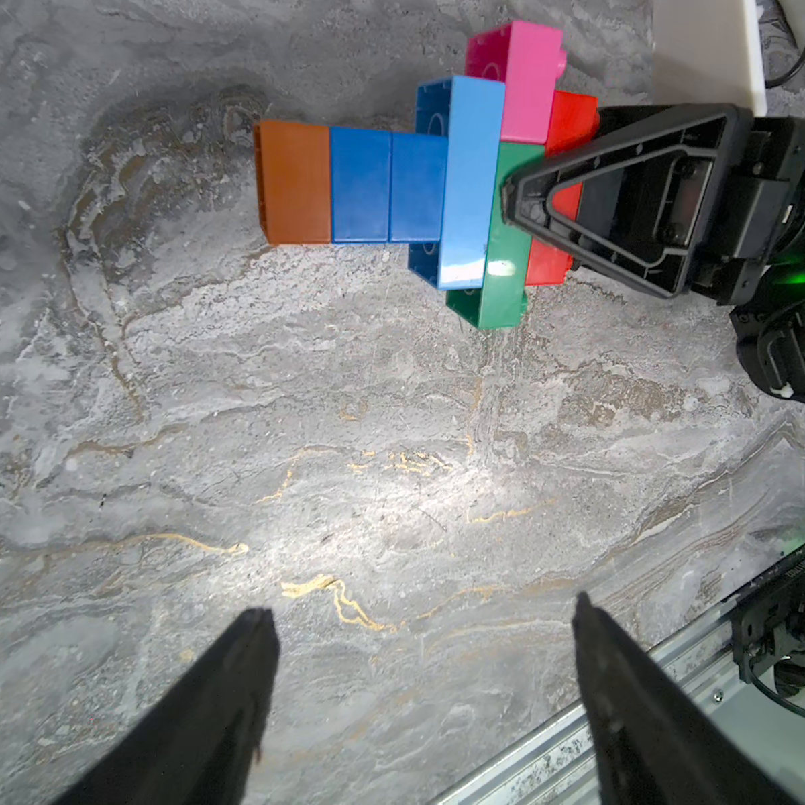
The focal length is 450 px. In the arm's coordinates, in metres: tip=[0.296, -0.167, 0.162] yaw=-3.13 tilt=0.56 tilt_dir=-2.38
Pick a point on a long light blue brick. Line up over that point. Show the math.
Long light blue brick: pixel (465, 182)
Where the gripper would land: (305, 459)
Gap right in the image ≈ 0.044 m
Gap up in the image ≈ 0.109 m
Image right, in the arm's axes = (cos(yaw), sin(yaw)) = (cos(-3.13), sin(-3.13)) = (-1.000, -0.012)
Image up, in the arm's axes = (-sin(yaw), cos(yaw)) = (0.012, -1.000)
Move = gap right · image right + gap up · image up = 0.044 · (-1.000, -0.012) + 0.109 · (0.012, -1.000) = (-0.043, -0.110) m
Goal = tip + move = (0.296, -0.167) + (-0.043, -0.110) = (0.253, -0.277) m
Length of the move = √((-0.043)² + (-0.110)²) = 0.118 m
Lined up to begin with (within 0.02 m)? 0.118 ≥ 0.02, so no
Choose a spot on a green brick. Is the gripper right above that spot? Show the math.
Green brick: pixel (505, 280)
Where the gripper would land: (305, 459)
Gap right in the image ≈ 0.068 m
Gap up in the image ≈ 0.080 m
Image right, in the arm's axes = (cos(yaw), sin(yaw)) = (cos(-3.13), sin(-3.13)) = (-1.000, -0.012)
Image up, in the arm's axes = (-sin(yaw), cos(yaw)) = (0.012, -1.000)
Move = gap right · image right + gap up · image up = 0.068 · (-1.000, -0.012) + 0.080 · (0.012, -1.000) = (-0.067, -0.081) m
Goal = tip + move = (0.296, -0.167) + (-0.067, -0.081) = (0.229, -0.248) m
Length of the move = √((-0.067)² + (-0.081)²) = 0.105 m
Lined up (within 0.02 m)? 0.105 ≥ 0.02, so no
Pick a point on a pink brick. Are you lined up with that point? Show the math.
Pink brick: pixel (525, 68)
Where the gripper would land: (305, 459)
Gap right in the image ≈ 0.061 m
Gap up in the image ≈ 0.142 m
Image right, in the arm's axes = (cos(yaw), sin(yaw)) = (cos(-3.13), sin(-3.13)) = (-1.000, -0.012)
Image up, in the arm's axes = (-sin(yaw), cos(yaw)) = (0.012, -1.000)
Move = gap right · image right + gap up · image up = 0.061 · (-1.000, -0.012) + 0.142 · (0.012, -1.000) = (-0.059, -0.143) m
Goal = tip + move = (0.296, -0.167) + (-0.059, -0.143) = (0.237, -0.310) m
Length of the move = √((-0.059)² + (-0.143)²) = 0.155 m
Lined up (within 0.02 m)? 0.155 ≥ 0.02, so no
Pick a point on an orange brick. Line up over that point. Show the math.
Orange brick: pixel (294, 182)
Where the gripper would land: (305, 459)
Gap right in the image ≈ -0.014 m
Gap up in the image ≈ 0.103 m
Image right, in the arm's axes = (cos(yaw), sin(yaw)) = (cos(-3.13), sin(-3.13)) = (-1.000, -0.012)
Image up, in the arm's axes = (-sin(yaw), cos(yaw)) = (0.012, -1.000)
Move = gap right · image right + gap up · image up = -0.014 · (-1.000, -0.012) + 0.103 · (0.012, -1.000) = (0.015, -0.103) m
Goal = tip + move = (0.296, -0.167) + (0.015, -0.103) = (0.311, -0.270) m
Length of the move = √(0.015² + (-0.103)²) = 0.104 m
Lined up to begin with (within 0.02 m)? 0.104 ≥ 0.02, so no
